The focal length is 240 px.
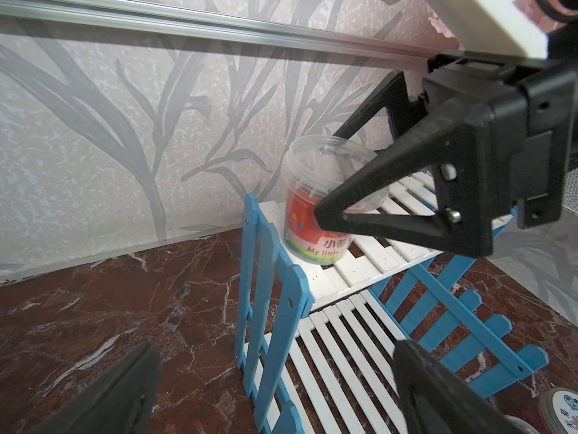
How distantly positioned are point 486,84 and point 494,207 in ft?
0.15

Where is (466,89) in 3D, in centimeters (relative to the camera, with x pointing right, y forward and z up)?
(7.5, 10.7, 5.1)

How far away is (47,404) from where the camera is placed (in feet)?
0.97

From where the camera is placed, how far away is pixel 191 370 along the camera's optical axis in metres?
0.36

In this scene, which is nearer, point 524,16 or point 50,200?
point 524,16

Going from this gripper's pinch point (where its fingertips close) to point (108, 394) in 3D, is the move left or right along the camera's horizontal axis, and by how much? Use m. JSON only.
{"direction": "left", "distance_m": 0.046}

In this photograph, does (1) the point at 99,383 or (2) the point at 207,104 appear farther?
(2) the point at 207,104

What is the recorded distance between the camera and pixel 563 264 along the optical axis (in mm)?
612

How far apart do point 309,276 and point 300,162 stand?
0.07 metres

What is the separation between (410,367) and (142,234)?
1.862 ft

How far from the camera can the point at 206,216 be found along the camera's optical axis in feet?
1.91

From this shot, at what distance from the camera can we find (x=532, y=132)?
0.313 ft

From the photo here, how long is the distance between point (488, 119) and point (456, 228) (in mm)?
46

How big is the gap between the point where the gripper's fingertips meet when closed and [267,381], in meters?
0.18

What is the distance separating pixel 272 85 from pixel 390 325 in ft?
1.59

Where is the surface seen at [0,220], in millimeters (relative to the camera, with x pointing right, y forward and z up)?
(-478, 376, -5)

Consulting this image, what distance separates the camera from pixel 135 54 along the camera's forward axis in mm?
352

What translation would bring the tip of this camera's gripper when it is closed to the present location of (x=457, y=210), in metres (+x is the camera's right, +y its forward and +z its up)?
(0.080, 0.018, 0.053)

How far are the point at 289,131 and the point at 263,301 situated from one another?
440mm

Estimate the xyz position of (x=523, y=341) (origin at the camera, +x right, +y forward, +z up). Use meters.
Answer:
(0.457, 0.503, -0.229)

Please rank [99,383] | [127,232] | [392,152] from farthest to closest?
[127,232], [392,152], [99,383]

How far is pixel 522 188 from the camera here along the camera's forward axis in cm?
10.8

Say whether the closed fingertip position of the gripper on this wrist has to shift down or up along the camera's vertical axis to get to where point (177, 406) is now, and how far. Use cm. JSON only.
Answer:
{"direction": "down", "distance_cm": 19.1}

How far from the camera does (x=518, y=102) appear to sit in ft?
0.29

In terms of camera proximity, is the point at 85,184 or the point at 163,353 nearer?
the point at 163,353

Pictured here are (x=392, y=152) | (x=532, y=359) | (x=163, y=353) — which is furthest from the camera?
(x=163, y=353)

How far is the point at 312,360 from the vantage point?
15.33 inches
